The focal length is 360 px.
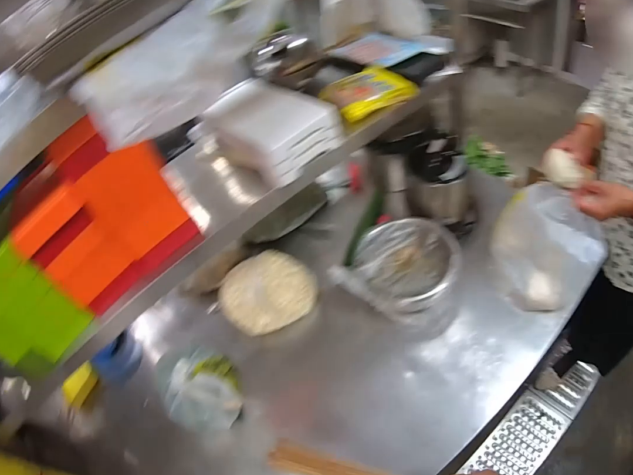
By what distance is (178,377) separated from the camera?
24.29 inches

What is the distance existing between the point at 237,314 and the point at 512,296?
54.8 centimetres

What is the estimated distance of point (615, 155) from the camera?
0.524m

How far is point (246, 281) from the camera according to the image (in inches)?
28.11

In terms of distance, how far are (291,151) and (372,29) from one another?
0.503m

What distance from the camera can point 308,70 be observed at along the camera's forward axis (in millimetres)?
697

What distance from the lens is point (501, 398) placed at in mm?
540

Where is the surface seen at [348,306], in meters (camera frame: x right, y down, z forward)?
(0.062, 0.141, 0.723)

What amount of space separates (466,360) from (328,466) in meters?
0.327

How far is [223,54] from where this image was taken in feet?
0.999

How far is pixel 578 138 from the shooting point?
0.547 meters

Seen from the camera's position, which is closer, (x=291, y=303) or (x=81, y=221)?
(x=81, y=221)

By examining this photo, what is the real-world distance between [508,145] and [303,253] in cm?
166.3

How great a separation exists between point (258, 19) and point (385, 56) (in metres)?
0.477

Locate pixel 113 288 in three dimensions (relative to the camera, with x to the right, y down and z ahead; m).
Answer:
(-0.307, 0.077, 0.480)

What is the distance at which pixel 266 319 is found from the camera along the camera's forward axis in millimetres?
692

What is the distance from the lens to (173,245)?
0.518m

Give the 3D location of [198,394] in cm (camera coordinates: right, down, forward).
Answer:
(-21.8, 28.0, 58.4)

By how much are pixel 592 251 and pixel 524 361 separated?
24.1 centimetres
